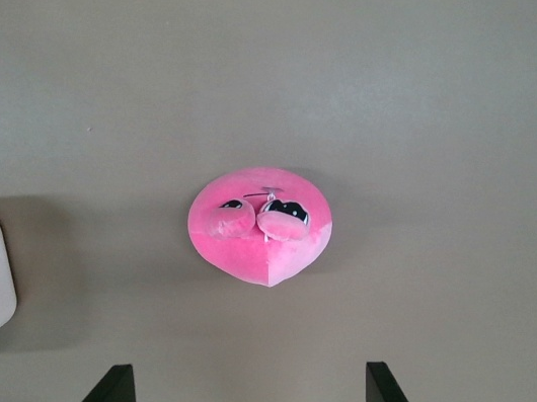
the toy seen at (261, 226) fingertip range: 26 centimetres
